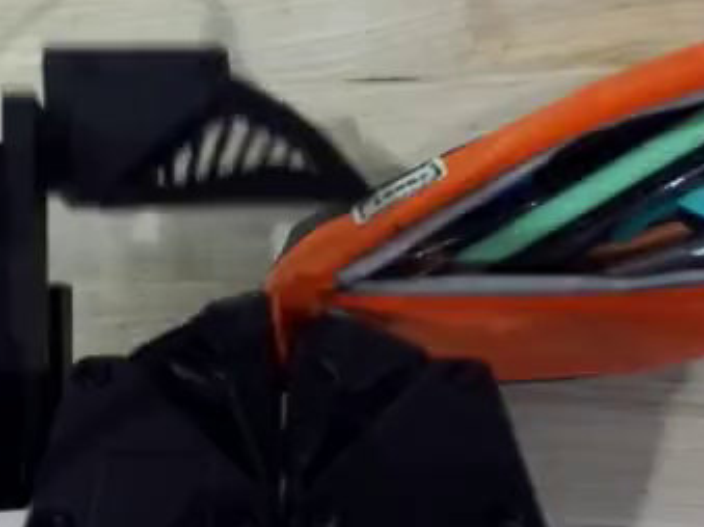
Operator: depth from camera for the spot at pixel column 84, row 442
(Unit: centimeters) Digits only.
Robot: 13.9
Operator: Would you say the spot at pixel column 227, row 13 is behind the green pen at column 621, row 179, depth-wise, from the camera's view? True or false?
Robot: true
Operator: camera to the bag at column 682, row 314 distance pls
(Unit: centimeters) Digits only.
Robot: 23.3
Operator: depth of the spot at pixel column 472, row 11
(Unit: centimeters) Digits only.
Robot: 33.0
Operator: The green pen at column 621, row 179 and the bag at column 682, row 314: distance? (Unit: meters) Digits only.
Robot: 0.045
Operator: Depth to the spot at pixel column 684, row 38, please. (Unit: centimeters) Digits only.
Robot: 31.3
